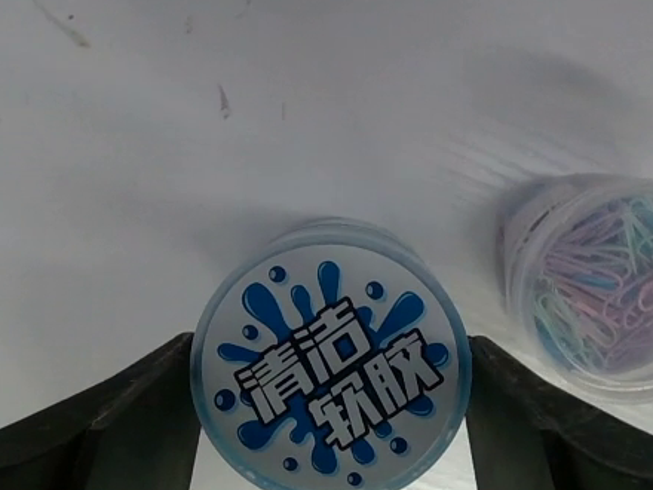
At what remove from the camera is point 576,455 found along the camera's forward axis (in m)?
0.070

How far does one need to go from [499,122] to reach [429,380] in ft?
0.321

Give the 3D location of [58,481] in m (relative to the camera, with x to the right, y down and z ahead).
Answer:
(-0.035, 0.031, 0.076)

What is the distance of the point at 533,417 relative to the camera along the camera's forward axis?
86 mm

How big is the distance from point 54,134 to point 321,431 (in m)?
0.135

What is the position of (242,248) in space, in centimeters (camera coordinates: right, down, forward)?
(-2.8, 0.1, 19.6)

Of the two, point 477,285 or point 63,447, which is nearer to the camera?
point 63,447

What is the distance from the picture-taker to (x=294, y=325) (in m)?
0.128

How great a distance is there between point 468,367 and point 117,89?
142 mm

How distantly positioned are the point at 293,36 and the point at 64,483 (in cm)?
15.1

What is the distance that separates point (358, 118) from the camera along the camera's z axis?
190mm

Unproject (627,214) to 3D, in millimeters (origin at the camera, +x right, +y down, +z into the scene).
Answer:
(80, -8, 151)

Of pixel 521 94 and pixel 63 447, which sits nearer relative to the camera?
pixel 63 447

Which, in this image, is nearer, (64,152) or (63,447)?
(63,447)

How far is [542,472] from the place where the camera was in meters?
0.079

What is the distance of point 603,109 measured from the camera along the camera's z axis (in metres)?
0.186

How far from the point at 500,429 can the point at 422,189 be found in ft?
0.335

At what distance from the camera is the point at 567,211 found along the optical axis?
16.1cm

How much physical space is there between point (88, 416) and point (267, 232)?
10.9 centimetres

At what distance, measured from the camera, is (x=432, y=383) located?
0.420 ft

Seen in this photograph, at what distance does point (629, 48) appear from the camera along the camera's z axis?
0.184 meters
